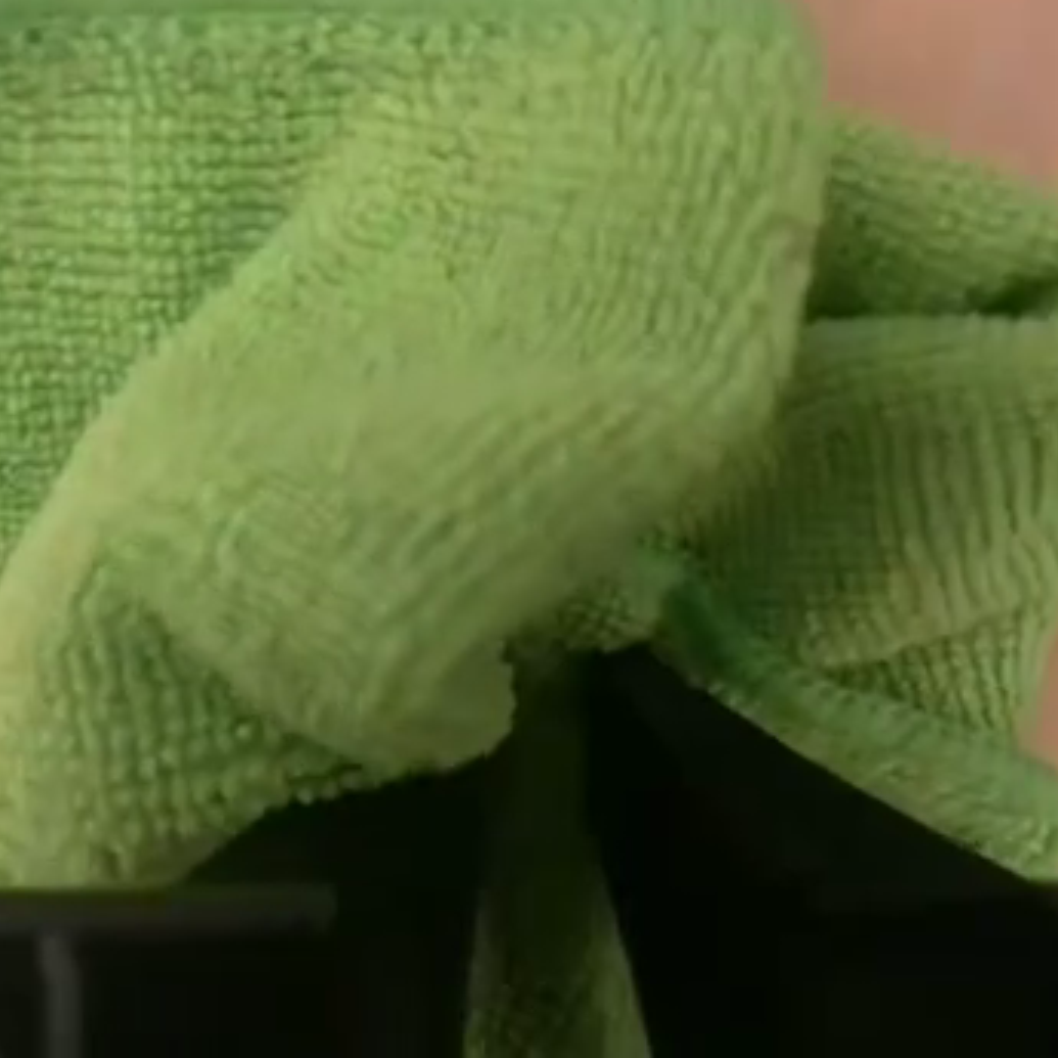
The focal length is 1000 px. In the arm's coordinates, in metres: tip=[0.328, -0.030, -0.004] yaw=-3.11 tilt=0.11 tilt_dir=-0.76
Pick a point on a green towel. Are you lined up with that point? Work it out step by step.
Green towel: pixel (375, 479)
Where the gripper would land: (535, 688)
Error right in the picture ~ -0.013 m
Error up in the picture ~ 0.030 m
Picture right, in the arm's axes = (cos(yaw), sin(yaw)) = (cos(-3.11), sin(-3.11)) = (-1.000, -0.032)
Picture up, in the arm's axes = (-sin(yaw), cos(yaw)) = (0.032, -1.000)
Move = error right * picture right + error up * picture up = -0.013 * (-1.000, -0.032) + 0.030 * (0.032, -1.000) = (0.014, -0.030) m
Goal = tip + move = (0.328, -0.030) + (0.014, -0.030) = (0.342, -0.060) m
Distance to move = sqrt(0.014**2 + (-0.030)**2) = 0.033 m
Lined up (within 0.02 m)? 0.033 >= 0.02, so no
